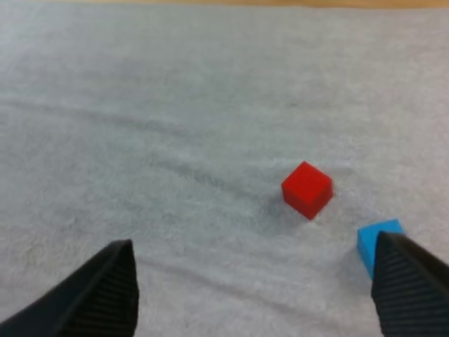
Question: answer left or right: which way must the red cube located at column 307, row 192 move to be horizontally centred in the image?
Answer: left

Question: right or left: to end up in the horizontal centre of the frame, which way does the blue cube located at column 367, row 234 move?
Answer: left

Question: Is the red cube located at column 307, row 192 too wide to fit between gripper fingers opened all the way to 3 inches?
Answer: no

